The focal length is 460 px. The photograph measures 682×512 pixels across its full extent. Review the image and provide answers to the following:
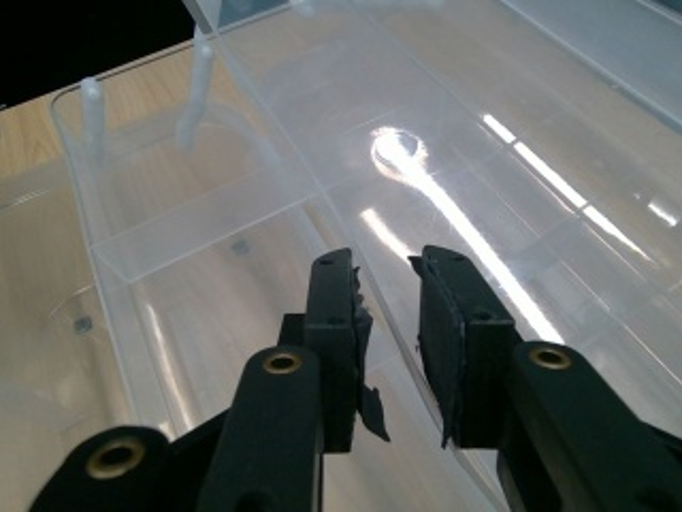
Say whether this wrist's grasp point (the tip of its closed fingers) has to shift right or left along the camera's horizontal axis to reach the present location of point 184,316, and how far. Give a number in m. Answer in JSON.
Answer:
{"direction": "left", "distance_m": 0.118}

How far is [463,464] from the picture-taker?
25.1 cm

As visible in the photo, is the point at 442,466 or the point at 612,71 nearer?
the point at 442,466

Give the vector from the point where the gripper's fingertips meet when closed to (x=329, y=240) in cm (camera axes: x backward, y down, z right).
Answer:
(-23.2, -1.8, -1.9)

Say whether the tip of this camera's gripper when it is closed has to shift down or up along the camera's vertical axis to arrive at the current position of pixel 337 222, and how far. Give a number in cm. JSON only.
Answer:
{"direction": "up", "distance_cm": 3.1}

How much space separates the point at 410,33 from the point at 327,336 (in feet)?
1.543

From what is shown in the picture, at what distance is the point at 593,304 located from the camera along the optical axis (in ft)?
0.984

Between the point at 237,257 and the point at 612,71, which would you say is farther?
the point at 612,71

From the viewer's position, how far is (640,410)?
0.862 ft

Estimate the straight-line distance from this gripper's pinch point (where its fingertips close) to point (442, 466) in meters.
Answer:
0.187

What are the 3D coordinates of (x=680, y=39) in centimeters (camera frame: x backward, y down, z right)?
(-42.8, -20.4, 32.1)

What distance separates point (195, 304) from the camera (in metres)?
0.325

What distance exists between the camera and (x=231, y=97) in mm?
439

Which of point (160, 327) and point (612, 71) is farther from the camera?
point (612, 71)

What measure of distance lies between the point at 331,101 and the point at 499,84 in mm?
155

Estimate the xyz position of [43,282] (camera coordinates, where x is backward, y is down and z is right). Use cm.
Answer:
(-34.6, 2.0, -22.1)

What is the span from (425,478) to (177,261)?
22.5 cm

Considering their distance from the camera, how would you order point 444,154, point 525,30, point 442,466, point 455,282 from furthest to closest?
1. point 525,30
2. point 444,154
3. point 442,466
4. point 455,282

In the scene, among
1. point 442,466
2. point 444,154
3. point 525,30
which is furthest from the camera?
point 525,30

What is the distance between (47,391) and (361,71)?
366mm

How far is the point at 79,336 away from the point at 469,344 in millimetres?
320

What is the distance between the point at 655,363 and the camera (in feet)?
0.905

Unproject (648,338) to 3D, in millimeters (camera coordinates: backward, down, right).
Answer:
(-284, 51, 192)

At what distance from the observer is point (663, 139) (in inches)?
14.53

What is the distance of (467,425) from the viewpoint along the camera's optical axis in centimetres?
7.8

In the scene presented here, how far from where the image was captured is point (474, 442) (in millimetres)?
79

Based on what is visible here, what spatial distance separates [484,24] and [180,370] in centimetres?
43.4
